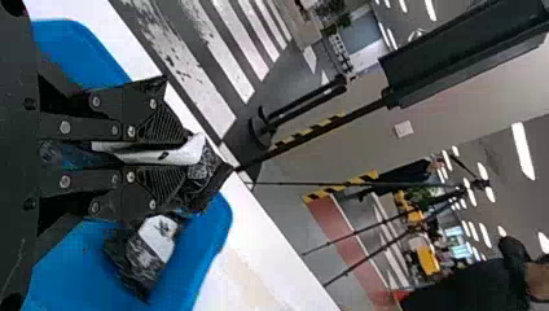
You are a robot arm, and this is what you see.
[request] Estimate depth: the point at (294, 87). In m, please. Leave out the unit.
[reply] 4.52
[request] What's the straight distance from the point at (250, 91) over to the point at (285, 195), in m? Leave out the unit.
[reply] 1.12
[request] Give me the range from the camera to the point at (285, 195). In m, please. Leave out the unit.
[reply] 2.70
[request] Could you estimate how far the point at (99, 244) is from the camera, in m? Leave out the unit.
[reply] 0.31
[request] Estimate the camera's range to the point at (483, 26). In m, please. Leave out the unit.
[reply] 1.37
[request] Is the point at (250, 91) out past 3.9 m from the camera? Answer yes or no.
[reply] No.
[request] I'd like the distance from the camera to the point at (466, 105). In m, please. Leave out the unit.
[reply] 2.21
